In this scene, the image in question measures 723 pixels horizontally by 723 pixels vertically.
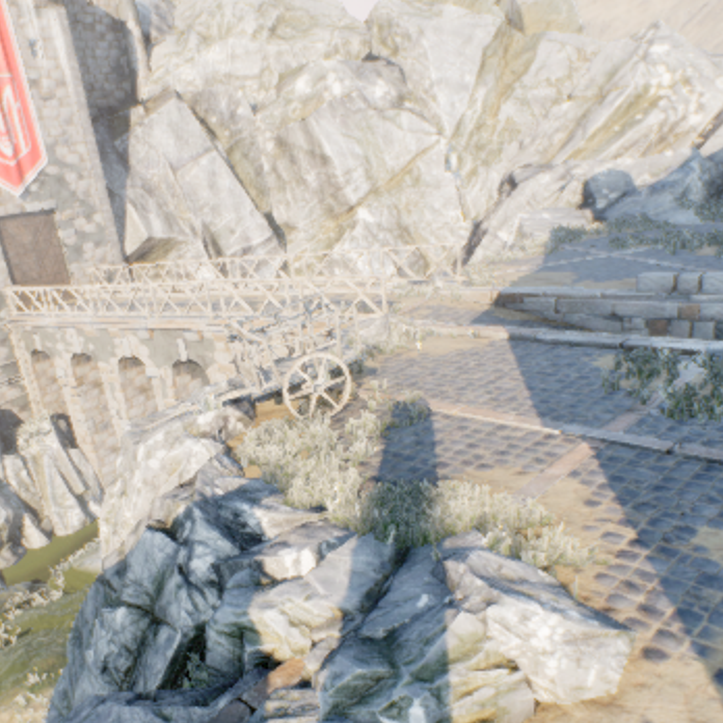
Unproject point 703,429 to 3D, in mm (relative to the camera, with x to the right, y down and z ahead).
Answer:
(4459, 972, 9573)

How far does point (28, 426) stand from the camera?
26487mm

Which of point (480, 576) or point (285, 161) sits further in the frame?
point (285, 161)

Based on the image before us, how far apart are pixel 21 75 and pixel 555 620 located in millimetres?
30229

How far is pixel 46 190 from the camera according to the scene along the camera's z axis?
92.8 ft

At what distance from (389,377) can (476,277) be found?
844 centimetres

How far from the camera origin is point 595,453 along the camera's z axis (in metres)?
9.15

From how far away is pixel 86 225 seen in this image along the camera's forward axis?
30029 millimetres

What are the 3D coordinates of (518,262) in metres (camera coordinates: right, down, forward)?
(4.99, -3.11, 23.59)

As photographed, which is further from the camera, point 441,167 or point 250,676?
point 441,167

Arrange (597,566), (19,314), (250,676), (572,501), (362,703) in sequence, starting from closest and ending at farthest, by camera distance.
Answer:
(362,703) → (250,676) → (597,566) → (572,501) → (19,314)

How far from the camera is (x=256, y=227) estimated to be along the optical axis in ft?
117

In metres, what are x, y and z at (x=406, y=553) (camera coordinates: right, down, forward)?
(0.43, 2.01, 6.84)

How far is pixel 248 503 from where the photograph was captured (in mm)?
8012

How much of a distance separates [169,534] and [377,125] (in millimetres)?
31950

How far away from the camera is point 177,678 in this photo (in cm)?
686

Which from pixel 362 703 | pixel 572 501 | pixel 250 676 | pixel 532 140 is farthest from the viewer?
pixel 532 140

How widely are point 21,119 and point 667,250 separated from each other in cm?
2460

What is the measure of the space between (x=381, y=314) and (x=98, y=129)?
2410 cm

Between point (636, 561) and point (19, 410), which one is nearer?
point (636, 561)

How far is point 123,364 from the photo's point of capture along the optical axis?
24.1 metres

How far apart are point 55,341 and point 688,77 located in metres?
29.4

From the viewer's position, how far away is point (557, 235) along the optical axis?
26.6 metres
